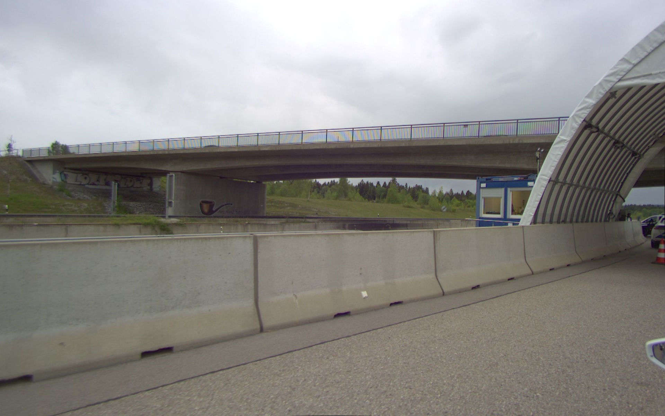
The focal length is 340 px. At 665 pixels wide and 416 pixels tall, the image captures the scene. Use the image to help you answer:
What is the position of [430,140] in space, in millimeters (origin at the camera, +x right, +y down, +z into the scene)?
(7396, -5210, 26481)

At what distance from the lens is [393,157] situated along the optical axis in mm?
29716

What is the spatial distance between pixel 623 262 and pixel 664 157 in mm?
18444

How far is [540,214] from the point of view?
35.6ft

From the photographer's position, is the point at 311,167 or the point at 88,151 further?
the point at 88,151

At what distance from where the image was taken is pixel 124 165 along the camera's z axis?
44.9 m

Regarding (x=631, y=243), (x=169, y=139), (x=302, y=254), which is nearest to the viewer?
(x=302, y=254)

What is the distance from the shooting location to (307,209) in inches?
2573

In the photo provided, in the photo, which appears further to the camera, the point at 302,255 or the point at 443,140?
the point at 443,140

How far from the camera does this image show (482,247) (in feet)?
23.9

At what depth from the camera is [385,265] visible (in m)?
5.59

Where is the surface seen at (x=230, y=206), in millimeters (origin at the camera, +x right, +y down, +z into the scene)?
(-13780, -467, 45111)

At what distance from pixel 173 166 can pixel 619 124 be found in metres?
41.3

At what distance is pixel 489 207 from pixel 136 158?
141 feet

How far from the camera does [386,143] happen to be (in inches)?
1098

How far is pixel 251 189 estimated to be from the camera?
47136 millimetres

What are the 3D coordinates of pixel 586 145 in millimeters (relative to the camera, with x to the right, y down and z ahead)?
(8207, -2032, 11132)

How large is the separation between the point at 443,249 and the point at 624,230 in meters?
14.1

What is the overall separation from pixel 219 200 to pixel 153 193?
2109cm

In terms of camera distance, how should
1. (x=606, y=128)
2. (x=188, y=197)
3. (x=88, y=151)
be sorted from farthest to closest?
(x=88, y=151) > (x=188, y=197) > (x=606, y=128)

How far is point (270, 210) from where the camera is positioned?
59.4 m

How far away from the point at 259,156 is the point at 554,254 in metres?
30.4

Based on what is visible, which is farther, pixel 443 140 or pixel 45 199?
pixel 45 199
